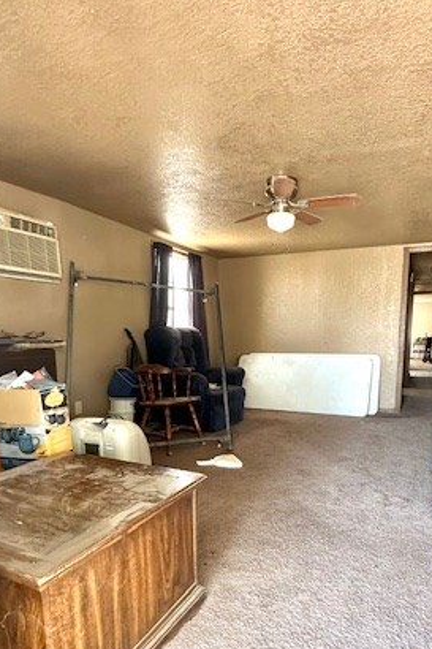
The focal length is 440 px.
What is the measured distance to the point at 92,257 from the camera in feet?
13.4

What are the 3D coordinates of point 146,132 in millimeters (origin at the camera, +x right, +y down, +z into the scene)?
(-372, -980, 2490)

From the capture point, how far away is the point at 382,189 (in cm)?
355

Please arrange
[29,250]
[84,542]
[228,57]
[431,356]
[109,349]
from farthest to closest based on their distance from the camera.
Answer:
[431,356], [109,349], [29,250], [228,57], [84,542]

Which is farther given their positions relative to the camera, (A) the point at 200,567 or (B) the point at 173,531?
(A) the point at 200,567

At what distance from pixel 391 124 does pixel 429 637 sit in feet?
7.68

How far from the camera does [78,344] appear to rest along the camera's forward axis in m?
3.90

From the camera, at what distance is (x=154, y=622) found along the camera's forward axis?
1356 mm

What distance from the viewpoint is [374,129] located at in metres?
2.51

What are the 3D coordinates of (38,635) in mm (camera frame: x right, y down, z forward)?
(-431, 755, 944)

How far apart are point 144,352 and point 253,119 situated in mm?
2891

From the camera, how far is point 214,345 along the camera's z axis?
6355mm

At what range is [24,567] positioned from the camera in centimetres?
94

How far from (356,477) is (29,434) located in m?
2.37

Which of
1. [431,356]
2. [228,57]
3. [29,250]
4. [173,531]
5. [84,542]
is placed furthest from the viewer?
[431,356]

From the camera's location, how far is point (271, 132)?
2.53 m

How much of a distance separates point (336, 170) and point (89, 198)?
6.20 ft

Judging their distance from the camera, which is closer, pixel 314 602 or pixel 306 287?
pixel 314 602

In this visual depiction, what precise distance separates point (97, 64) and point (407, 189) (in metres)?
2.52

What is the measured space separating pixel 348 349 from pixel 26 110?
479 cm

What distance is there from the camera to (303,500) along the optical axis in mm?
2670

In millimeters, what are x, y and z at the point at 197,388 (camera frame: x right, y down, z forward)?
(-187, 644, 4189)

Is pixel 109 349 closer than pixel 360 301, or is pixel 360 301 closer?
pixel 109 349
